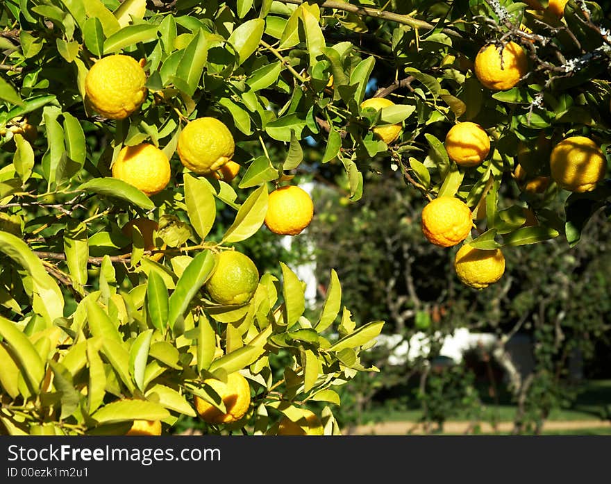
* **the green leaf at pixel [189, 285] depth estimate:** 1.24 m
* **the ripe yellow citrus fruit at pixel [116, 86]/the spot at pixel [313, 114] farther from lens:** the spot at pixel [313, 114]
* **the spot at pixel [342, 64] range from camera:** 1.41 m
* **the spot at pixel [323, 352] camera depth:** 1.41 m
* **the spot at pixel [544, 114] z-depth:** 1.40 m
